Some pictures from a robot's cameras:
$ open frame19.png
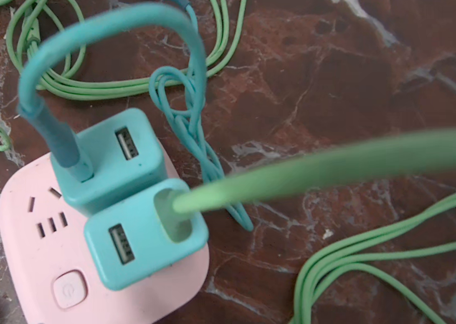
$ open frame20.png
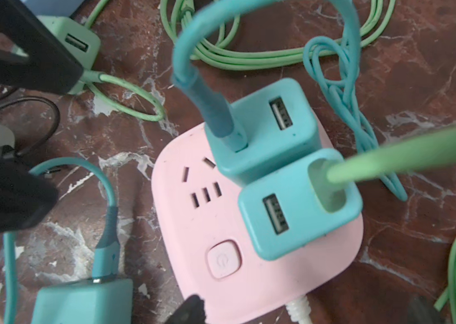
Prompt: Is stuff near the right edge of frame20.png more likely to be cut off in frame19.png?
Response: no

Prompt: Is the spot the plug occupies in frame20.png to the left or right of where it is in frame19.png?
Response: right

